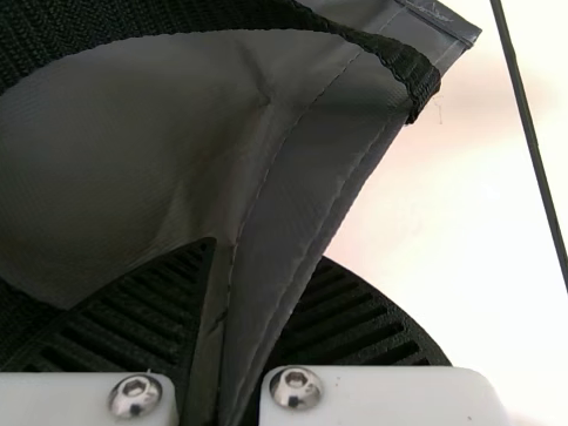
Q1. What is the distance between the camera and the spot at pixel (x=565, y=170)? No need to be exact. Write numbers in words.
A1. Fifty-two centimetres.

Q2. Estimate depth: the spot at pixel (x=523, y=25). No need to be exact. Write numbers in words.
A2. Fifty-two centimetres.

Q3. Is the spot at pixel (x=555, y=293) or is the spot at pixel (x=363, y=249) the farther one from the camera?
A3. The spot at pixel (x=555, y=293).

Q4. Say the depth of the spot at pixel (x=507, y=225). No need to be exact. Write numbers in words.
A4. Forty-five centimetres.

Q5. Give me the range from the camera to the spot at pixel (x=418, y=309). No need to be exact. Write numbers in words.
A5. Thirty-nine centimetres.

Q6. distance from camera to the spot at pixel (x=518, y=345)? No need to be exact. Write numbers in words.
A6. Forty-four centimetres.

